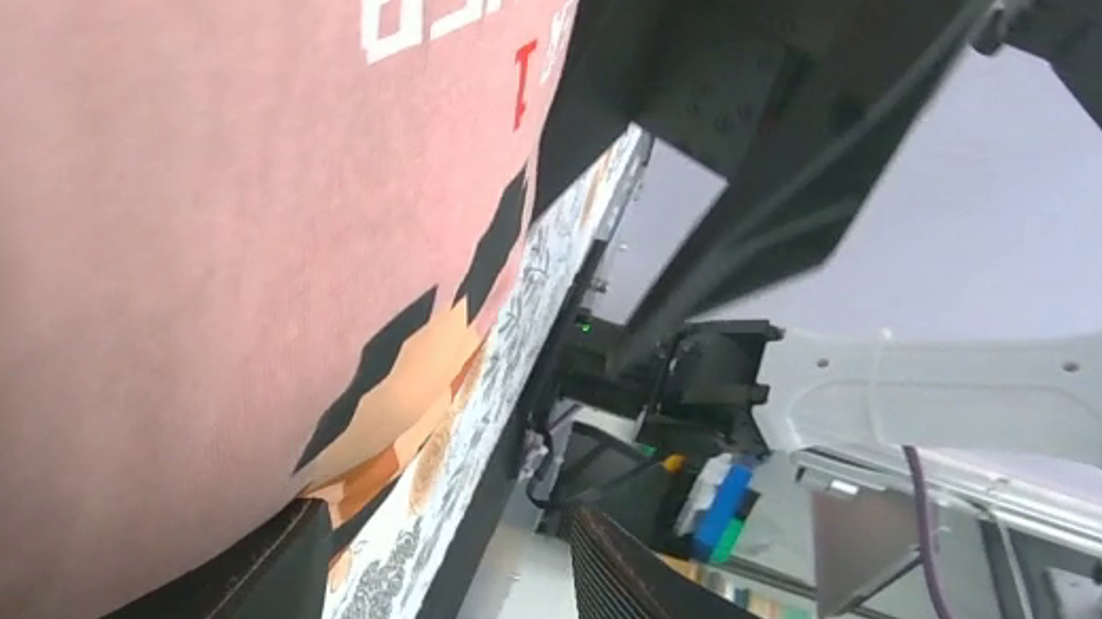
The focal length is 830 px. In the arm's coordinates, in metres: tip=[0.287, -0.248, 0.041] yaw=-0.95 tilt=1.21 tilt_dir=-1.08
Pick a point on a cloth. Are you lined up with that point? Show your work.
Cloth: at (160, 181)
Going straight down, the gripper lands at: (342, 482)
Gap right in the picture ≈ -0.017 m
Gap up in the picture ≈ 0.085 m
Picture right, in the arm's axes = (cos(yaw), sin(yaw)) = (cos(-0.95), sin(-0.95)) = (0.582, -0.813)
Picture up, in the arm's axes = (-sin(yaw), cos(yaw)) = (0.813, 0.582)
Move = gap right × picture right + gap up × picture up = -0.017 × (0.582, -0.813) + 0.085 × (0.813, 0.582) = (0.059, 0.063) m
Goal = tip + move = (0.287, -0.248) + (0.059, 0.063) = (0.346, -0.185) m
Length of the move = √(0.059² + 0.063²) = 0.086 m
Lined up (within 0.02 m)? 0.086 ≥ 0.02, so no
